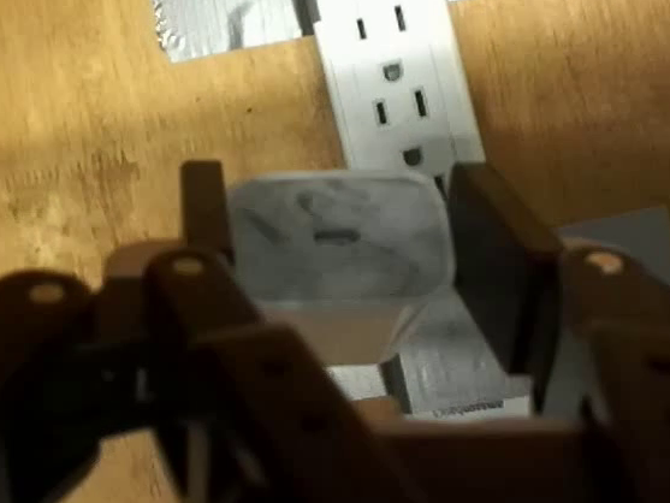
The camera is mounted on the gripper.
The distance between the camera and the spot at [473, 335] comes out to thirty centimetres.
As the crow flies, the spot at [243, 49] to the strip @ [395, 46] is six centimetres.
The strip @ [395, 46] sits twenty-nine centimetres from the camera.
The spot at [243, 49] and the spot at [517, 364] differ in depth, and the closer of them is the spot at [517, 364].
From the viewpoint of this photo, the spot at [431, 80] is twenty-nine centimetres away.
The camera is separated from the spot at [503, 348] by fifteen centimetres.
